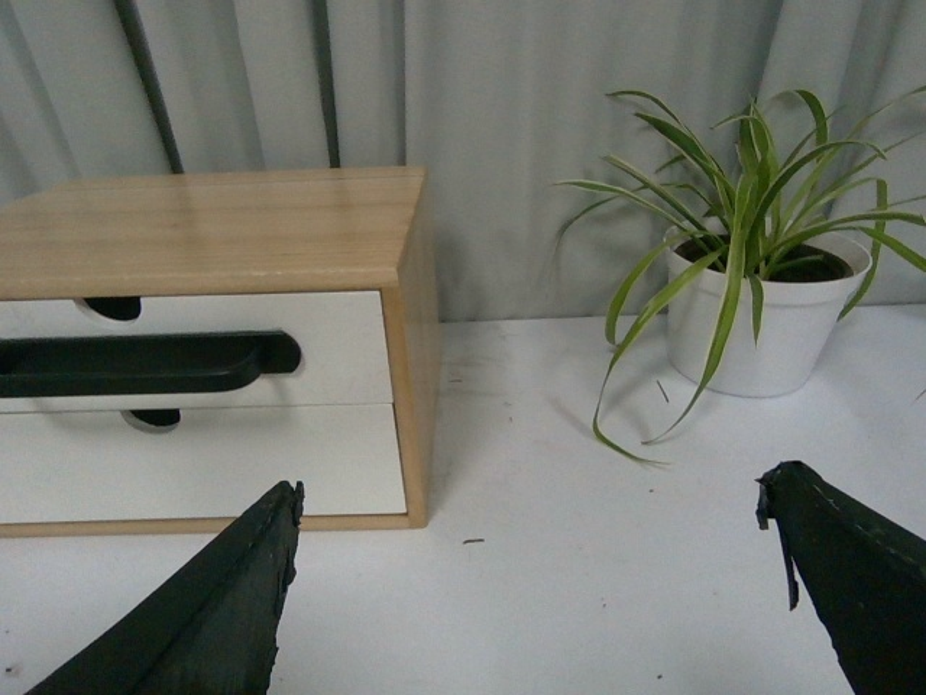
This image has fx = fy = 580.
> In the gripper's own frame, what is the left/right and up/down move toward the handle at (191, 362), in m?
left: 0.16, down: 0.10
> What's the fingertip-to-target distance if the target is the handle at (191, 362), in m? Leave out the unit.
0.28
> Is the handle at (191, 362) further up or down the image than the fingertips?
up
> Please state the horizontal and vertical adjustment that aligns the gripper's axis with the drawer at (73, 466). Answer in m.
left: 0.28, down: 0.19
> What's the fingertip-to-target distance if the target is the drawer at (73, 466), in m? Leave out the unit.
0.41
